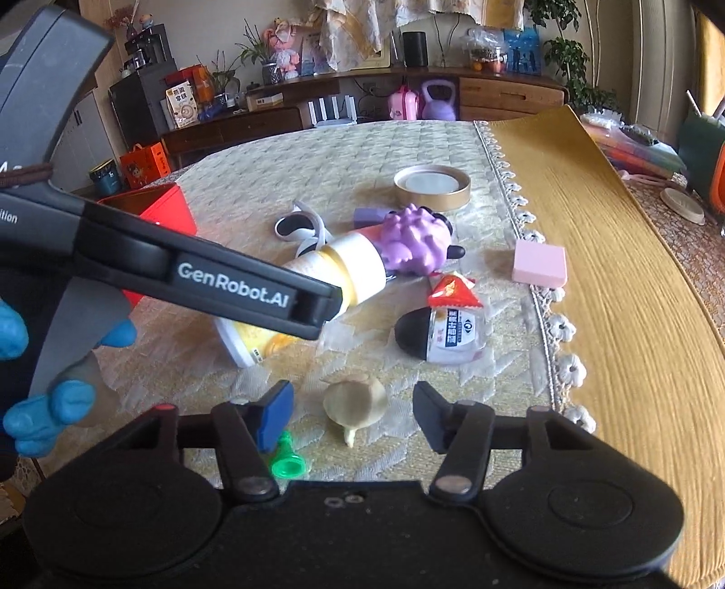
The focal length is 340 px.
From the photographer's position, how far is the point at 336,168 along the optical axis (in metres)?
0.412

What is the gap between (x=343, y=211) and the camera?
0.326 metres

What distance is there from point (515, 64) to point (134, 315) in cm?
190.8

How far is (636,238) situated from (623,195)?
10.1 centimetres

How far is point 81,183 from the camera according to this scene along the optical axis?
248.9 cm

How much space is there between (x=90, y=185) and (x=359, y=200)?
3.580m

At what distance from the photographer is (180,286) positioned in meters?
0.087

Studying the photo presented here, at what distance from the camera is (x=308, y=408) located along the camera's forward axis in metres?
0.177

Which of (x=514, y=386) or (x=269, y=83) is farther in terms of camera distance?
(x=269, y=83)

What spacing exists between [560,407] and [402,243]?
14.0cm

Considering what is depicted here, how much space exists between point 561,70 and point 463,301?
1737mm

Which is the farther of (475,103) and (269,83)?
(269,83)

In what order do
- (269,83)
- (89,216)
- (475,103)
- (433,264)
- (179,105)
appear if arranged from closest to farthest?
(89,216)
(433,264)
(475,103)
(269,83)
(179,105)

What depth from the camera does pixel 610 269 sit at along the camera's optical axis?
22.2 cm

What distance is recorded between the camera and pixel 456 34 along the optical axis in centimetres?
128.0

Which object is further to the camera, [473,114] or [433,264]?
[473,114]

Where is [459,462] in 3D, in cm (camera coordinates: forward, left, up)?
(6.4, -2.2, -3.2)

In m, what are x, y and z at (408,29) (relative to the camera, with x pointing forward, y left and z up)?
(1.300, -0.277, 1.472)

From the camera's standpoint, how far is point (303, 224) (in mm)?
306

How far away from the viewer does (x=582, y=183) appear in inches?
13.06

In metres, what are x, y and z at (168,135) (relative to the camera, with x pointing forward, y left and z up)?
(1.860, 1.307, 1.214)

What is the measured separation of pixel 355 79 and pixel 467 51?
2.348ft

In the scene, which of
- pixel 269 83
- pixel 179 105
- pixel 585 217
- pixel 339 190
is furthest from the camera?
pixel 179 105
